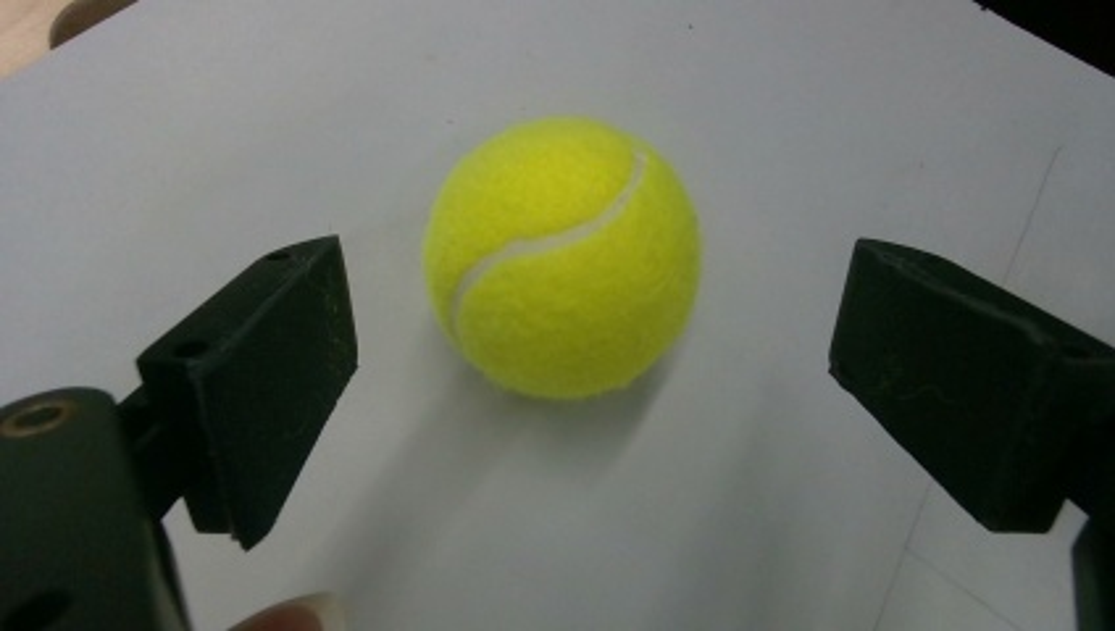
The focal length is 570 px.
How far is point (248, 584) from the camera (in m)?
0.131
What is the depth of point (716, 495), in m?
0.156
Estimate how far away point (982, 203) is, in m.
0.216
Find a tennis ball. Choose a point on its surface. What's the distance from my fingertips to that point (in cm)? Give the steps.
Where the fingertips would meet: at (582, 290), depth ≈ 10.8 cm
Tennis ball: at (564, 243), depth ≈ 11.1 cm
Ahead = object depth − fingertip depth = 11.1 − 10.8 = 0.3 cm
Right of the fingertips ≈ -0.3 cm
Down from the fingertips ≈ -0.9 cm
Total distance = √(ahead² + right² + down²) = √(0.3² + (-0.3)² + (-0.9)²) = 1.0 cm
